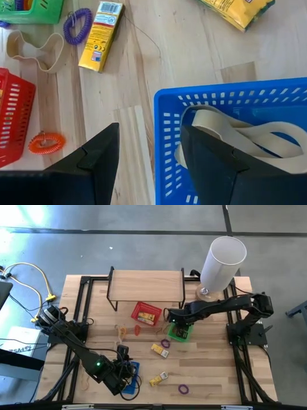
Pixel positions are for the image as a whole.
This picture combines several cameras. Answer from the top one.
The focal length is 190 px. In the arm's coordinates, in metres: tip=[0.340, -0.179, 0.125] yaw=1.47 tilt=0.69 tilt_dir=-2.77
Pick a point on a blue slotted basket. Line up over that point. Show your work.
Blue slotted basket: pixel (224, 106)
Spot straight below the gripper: (169, 140)
Error right in the image ≈ 0.050 m
Error up in the image ≈ 0.032 m
Image right, in the arm's axes = (cos(yaw), sin(yaw)) = (cos(1.47), sin(1.47)) = (0.101, 0.995)
Image up, in the arm's axes = (-sin(yaw), cos(yaw)) = (-0.995, 0.101)
Move = error right × image right + error up × image up = 0.050 × (0.101, 0.995) + 0.032 × (-0.995, 0.101) = (-0.027, 0.053) m
Goal = tip + move = (0.340, -0.179) + (-0.027, 0.053) = (0.313, -0.126) m
Length of the move = √((-0.027)² + 0.053²) = 0.059 m
Lined up to begin with (within 0.02 m)? 0.059 ≥ 0.02, so no
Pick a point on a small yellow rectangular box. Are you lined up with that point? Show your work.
Small yellow rectangular box: pixel (100, 36)
Spot straight below the gripper: (169, 140)
Error right in the image ≈ -0.088 m
Error up in the image ≈ 0.138 m
Image right, in the arm's axes = (cos(yaw), sin(yaw)) = (cos(1.47), sin(1.47)) = (0.101, 0.995)
Image up, in the arm's axes = (-sin(yaw), cos(yaw)) = (-0.995, 0.101)
Move = error right × image right + error up × image up = -0.088 × (0.101, 0.995) + 0.138 × (-0.995, 0.101) = (-0.146, -0.074) m
Goal = tip + move = (0.340, -0.179) + (-0.146, -0.074) = (0.194, -0.253) m
Length of the move = √((-0.146)² + (-0.074)²) = 0.164 m
Lined up (within 0.02 m)? 0.164 ≥ 0.02, so no
